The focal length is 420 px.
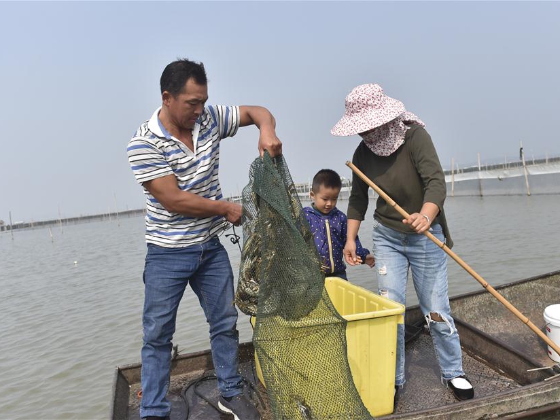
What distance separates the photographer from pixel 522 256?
29.7ft

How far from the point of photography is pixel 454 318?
376 cm

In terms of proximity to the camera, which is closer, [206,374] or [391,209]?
[391,209]

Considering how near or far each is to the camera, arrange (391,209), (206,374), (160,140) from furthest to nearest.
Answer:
(206,374) > (391,209) > (160,140)

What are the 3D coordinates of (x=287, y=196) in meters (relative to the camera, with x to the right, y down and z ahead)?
(0.04, -0.08, 2.58)

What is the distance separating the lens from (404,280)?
9.91 feet

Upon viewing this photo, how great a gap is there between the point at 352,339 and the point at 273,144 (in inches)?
50.2

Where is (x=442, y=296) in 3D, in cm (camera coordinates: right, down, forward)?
(111, 59, 286)

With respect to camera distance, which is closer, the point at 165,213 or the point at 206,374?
the point at 165,213

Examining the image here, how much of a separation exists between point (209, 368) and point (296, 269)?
1795mm

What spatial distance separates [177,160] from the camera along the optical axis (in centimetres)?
251

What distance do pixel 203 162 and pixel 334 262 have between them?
1.69 metres

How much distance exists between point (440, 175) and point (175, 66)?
1.74 metres

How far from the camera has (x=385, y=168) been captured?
114 inches

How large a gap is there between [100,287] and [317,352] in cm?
965

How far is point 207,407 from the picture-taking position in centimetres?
306

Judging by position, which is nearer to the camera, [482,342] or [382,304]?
[382,304]

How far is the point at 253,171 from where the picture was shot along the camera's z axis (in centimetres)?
262

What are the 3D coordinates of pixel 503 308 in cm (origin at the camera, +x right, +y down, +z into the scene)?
(243, 107, 454)

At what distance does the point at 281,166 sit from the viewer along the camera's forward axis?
2652mm

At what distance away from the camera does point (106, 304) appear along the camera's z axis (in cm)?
884

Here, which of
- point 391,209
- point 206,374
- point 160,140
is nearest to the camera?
point 160,140

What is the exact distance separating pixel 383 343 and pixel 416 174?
1.13 meters
